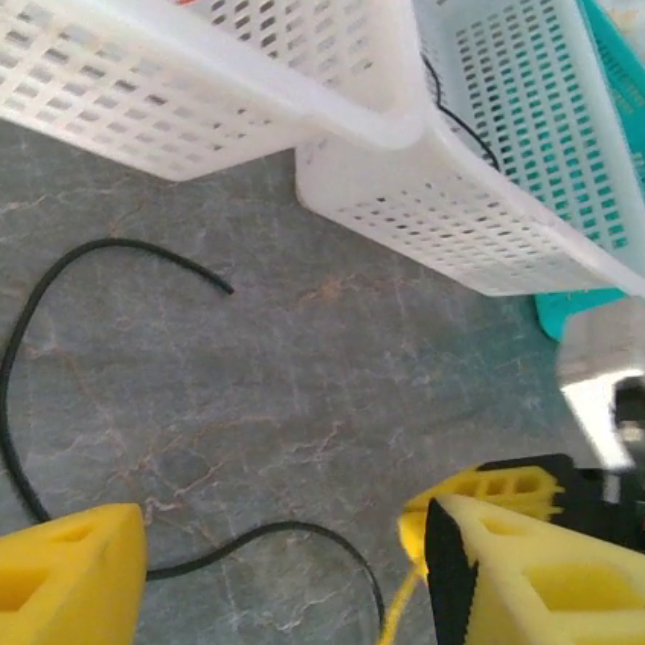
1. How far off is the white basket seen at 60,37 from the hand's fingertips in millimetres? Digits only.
136
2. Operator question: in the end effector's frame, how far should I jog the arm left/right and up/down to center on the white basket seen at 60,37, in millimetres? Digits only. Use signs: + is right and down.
-60, -67
